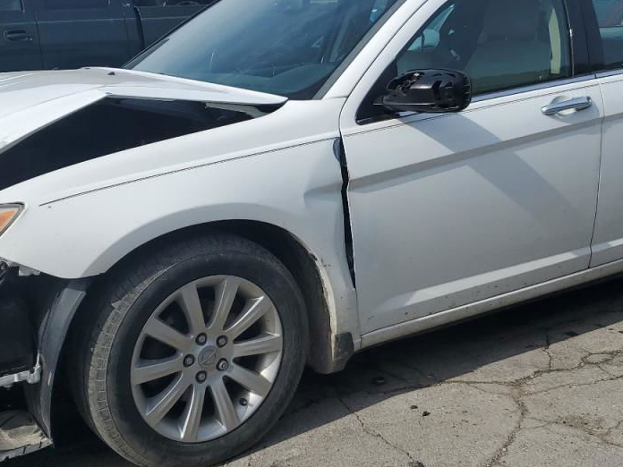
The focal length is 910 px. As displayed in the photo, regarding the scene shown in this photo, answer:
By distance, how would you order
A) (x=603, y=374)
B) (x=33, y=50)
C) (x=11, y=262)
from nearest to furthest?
1. (x=11, y=262)
2. (x=603, y=374)
3. (x=33, y=50)

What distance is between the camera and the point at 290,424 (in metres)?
3.49

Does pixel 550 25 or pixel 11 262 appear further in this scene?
pixel 550 25

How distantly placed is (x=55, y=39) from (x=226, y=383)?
514 cm

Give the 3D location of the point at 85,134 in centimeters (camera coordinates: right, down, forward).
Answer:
(-79, -35, 319)

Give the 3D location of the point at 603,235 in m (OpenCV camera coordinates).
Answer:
(1.33, 0.01, 4.16)

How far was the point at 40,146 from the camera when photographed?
3.15 m

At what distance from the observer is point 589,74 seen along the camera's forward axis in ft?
13.3

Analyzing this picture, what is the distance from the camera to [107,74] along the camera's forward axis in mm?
3987

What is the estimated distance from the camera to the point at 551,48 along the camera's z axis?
13.2 ft

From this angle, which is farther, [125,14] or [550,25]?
[125,14]

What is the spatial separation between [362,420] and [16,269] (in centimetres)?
145

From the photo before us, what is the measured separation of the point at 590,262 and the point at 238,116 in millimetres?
1845

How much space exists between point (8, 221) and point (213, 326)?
75 centimetres

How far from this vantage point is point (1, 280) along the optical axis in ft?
9.13

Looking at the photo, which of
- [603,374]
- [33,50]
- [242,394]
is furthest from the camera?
[33,50]

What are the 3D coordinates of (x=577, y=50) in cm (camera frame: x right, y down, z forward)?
(119, -82, 407)

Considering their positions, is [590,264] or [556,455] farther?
[590,264]

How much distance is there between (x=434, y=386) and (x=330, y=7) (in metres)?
1.67

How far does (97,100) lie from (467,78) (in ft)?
4.44

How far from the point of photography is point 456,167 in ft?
11.7

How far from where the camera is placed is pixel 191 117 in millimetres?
3262

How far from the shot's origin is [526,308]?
477 centimetres
